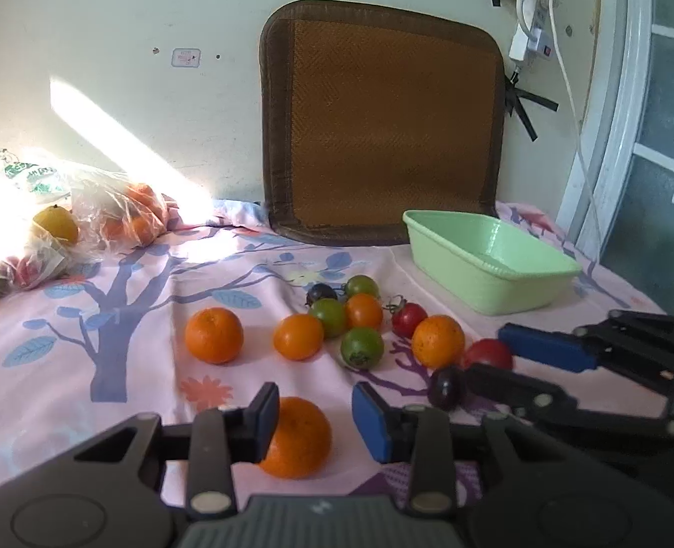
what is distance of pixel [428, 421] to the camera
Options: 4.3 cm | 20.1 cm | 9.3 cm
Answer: 9.3 cm
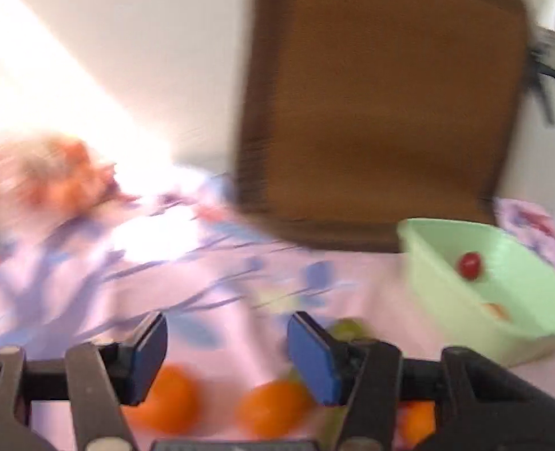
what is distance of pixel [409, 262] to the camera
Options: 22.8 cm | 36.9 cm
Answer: 36.9 cm
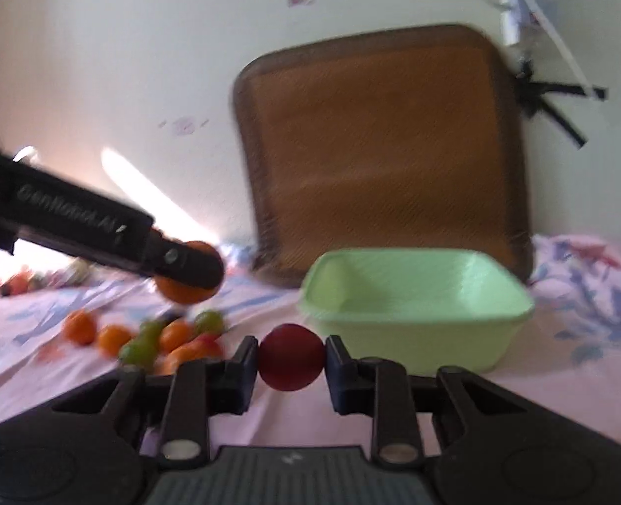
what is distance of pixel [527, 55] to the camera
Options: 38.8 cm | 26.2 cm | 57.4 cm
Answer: 38.8 cm
